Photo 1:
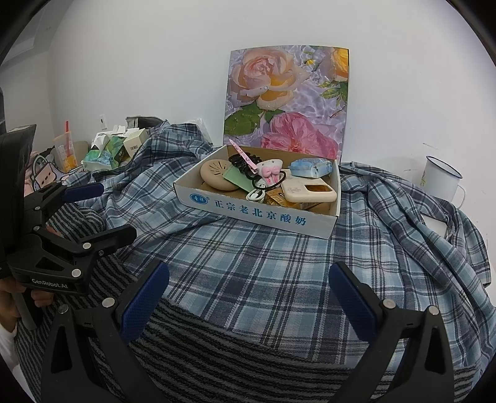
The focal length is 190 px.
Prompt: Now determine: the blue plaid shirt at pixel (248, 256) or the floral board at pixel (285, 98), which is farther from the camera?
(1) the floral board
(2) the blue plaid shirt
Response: (1) the floral board

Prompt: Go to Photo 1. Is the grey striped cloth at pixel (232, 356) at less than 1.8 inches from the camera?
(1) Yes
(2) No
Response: (2) No

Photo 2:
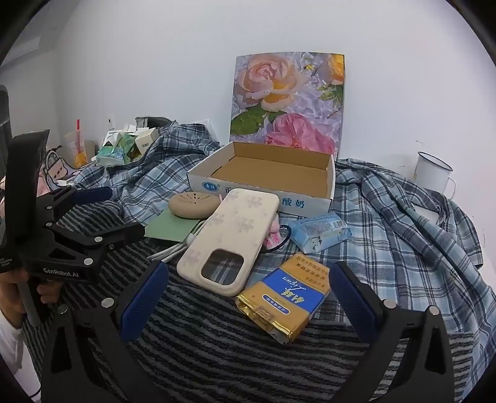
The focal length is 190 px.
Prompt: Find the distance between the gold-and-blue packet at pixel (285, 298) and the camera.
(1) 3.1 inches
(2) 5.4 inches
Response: (2) 5.4 inches

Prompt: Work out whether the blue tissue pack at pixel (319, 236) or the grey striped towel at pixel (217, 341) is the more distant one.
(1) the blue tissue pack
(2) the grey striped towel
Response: (1) the blue tissue pack

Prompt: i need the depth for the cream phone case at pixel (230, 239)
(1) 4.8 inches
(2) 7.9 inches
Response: (2) 7.9 inches

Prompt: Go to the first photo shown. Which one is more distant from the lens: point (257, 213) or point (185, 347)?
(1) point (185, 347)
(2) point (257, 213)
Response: (2) point (257, 213)

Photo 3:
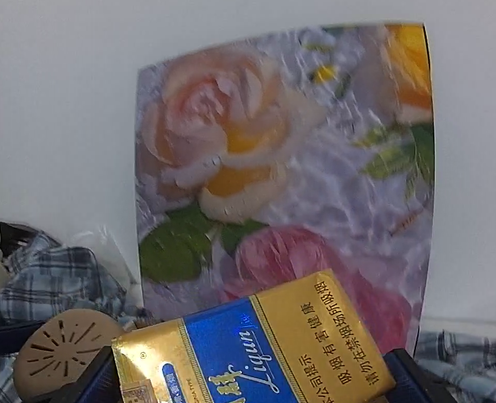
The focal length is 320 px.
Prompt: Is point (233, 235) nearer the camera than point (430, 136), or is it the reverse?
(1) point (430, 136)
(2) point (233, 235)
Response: (1) point (430, 136)

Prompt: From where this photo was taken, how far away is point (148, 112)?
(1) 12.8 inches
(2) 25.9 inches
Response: (1) 12.8 inches

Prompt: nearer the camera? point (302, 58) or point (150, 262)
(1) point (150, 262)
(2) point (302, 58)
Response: (2) point (302, 58)

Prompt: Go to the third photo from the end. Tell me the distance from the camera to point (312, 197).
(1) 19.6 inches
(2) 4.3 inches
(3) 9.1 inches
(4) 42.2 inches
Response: (3) 9.1 inches

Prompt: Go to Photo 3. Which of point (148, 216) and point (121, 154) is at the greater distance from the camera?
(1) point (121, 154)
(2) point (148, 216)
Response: (1) point (121, 154)

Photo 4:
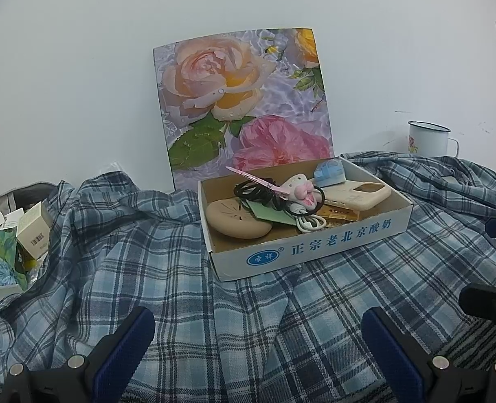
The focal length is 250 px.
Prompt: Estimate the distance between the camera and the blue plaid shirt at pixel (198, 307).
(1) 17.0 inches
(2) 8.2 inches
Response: (2) 8.2 inches

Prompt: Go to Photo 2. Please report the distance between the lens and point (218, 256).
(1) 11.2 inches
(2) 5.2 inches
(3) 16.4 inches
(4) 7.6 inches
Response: (4) 7.6 inches

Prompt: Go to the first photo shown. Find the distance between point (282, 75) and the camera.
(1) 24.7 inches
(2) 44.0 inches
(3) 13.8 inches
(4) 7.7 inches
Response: (3) 13.8 inches

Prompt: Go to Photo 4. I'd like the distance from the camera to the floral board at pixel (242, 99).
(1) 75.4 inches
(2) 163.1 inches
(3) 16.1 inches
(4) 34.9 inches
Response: (3) 16.1 inches

